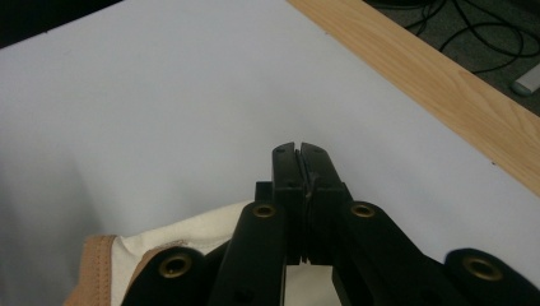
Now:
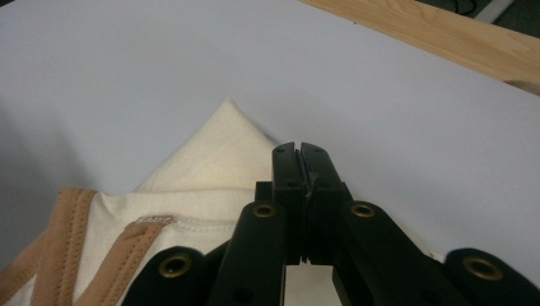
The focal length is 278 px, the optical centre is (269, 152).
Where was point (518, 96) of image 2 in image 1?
out of view
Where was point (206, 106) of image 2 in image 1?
hidden
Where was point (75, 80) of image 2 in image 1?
[158, 170]
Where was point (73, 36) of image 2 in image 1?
[153, 95]
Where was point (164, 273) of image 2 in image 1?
on the gripper
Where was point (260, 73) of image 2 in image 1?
hidden
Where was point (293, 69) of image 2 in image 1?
[423, 225]
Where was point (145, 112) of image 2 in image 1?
hidden
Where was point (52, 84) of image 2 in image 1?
[131, 168]
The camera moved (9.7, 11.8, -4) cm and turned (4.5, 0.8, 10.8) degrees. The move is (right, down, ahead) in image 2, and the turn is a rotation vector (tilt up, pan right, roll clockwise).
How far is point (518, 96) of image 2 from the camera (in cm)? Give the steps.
Match in image 1: out of view, so can't triangulate
Depth ≈ 19.9 cm
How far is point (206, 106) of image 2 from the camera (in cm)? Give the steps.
Match in image 1: hidden, so can't triangulate
Depth ≈ 22.5 cm
